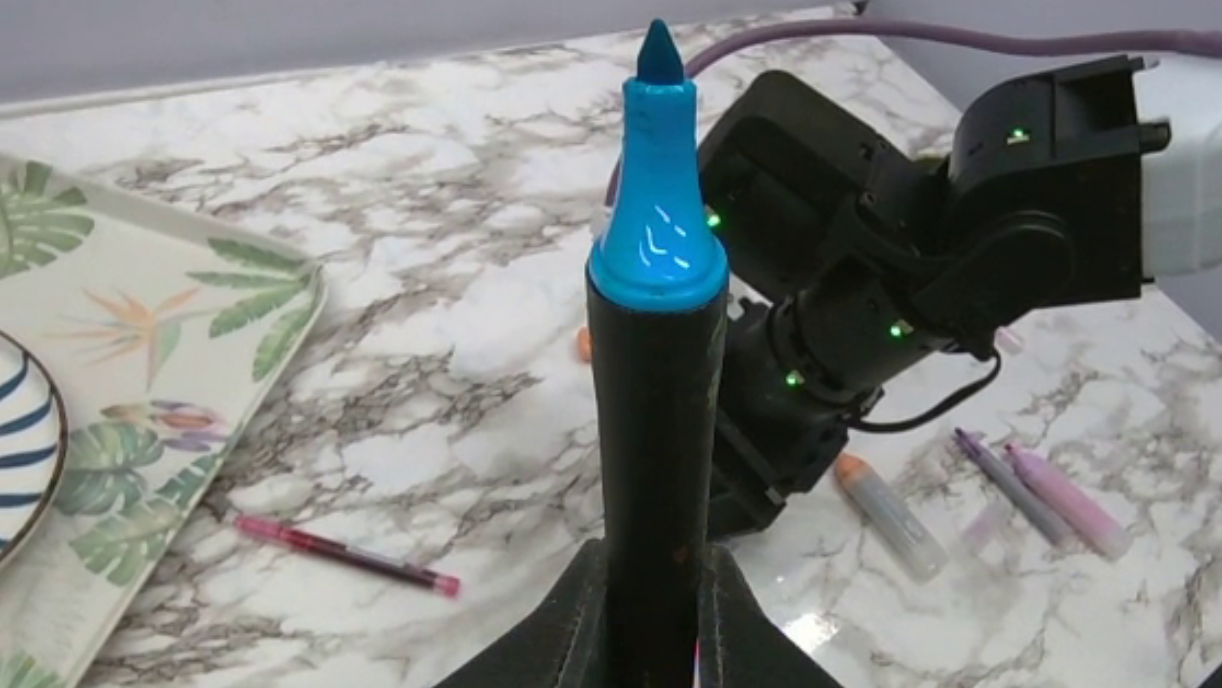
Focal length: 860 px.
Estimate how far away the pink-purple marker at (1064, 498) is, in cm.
55.7
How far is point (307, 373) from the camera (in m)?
0.493
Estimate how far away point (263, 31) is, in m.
0.619
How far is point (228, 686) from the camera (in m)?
0.388
